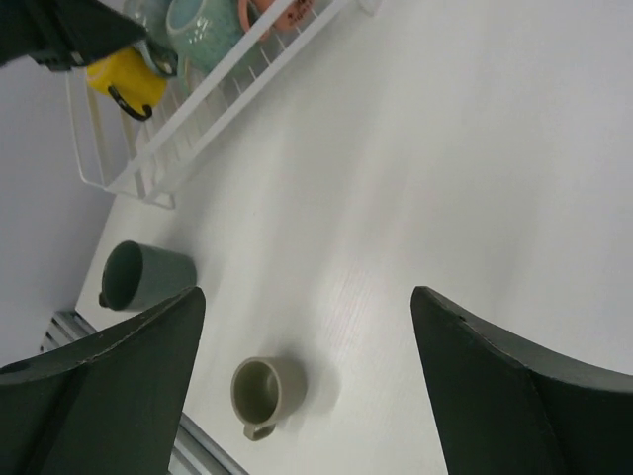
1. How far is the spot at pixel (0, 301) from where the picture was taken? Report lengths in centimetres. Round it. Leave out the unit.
67
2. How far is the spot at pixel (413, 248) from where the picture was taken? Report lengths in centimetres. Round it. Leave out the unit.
37
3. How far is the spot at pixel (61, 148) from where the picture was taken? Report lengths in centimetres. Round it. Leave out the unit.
67
